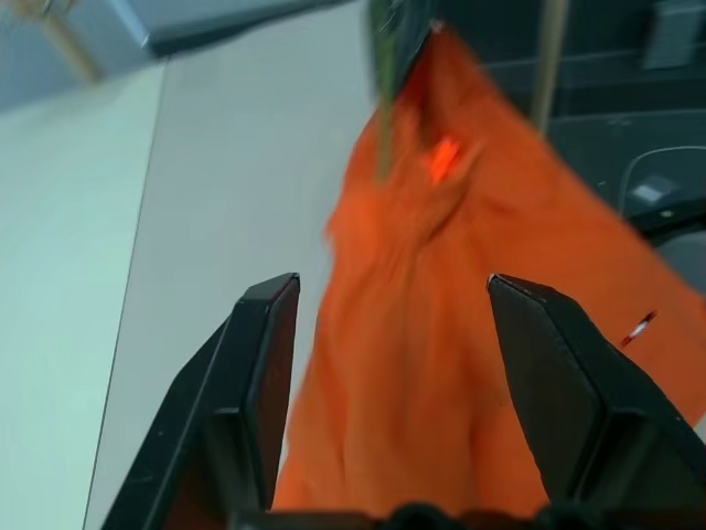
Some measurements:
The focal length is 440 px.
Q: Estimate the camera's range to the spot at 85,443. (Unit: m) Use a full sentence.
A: In this image, the depth of the spot at 85,443 is roughly 0.296 metres.
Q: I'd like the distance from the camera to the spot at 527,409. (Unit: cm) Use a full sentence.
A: Measured from the camera, the spot at 527,409 is 8.3 centimetres away.
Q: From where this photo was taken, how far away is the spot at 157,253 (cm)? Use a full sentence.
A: The estimated depth of the spot at 157,253 from the camera is 39.6 centimetres.
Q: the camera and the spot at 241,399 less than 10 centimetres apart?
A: yes
